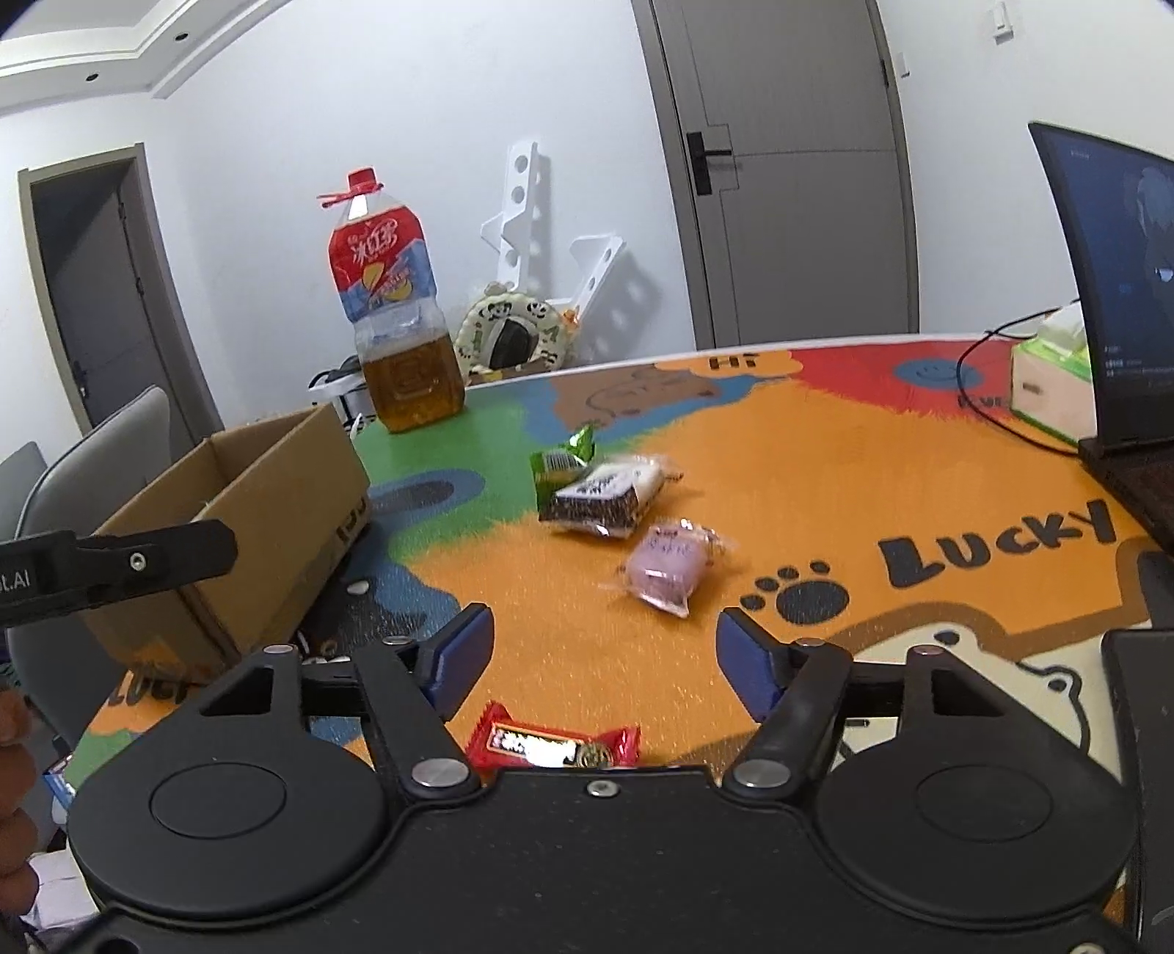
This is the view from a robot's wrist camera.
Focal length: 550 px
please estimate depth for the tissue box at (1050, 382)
About 303 mm
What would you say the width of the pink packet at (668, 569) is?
About 37 mm
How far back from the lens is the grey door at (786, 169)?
About 1577 mm
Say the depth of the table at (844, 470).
About 340 mm
